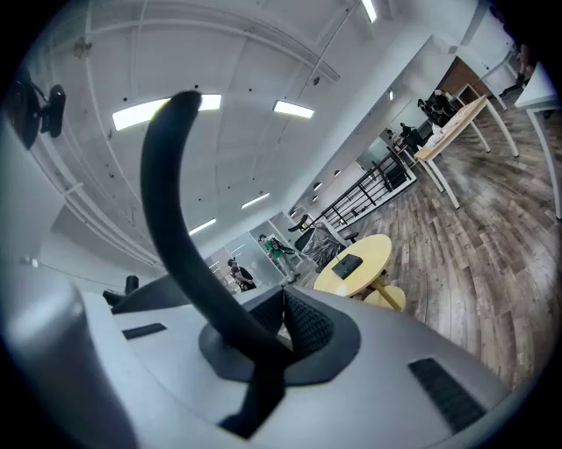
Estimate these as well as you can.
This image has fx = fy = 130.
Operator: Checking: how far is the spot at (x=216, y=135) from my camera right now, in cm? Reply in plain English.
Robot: Along the camera's viewing axis, the spot at (x=216, y=135) is 249 cm out.
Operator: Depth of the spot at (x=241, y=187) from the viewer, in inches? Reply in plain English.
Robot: The spot at (x=241, y=187) is at a depth of 194 in.
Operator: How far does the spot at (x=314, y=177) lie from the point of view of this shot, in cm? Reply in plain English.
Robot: Measured from the camera, the spot at (x=314, y=177) is 464 cm away.
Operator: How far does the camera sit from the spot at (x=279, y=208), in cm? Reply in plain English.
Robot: The estimated depth of the spot at (x=279, y=208) from the camera is 642 cm.
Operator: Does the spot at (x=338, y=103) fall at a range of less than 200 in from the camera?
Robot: Yes.
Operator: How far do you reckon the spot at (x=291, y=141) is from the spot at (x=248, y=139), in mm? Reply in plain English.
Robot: The distance separating the spot at (x=291, y=141) and the spot at (x=248, y=139) is roughly 1823 mm.
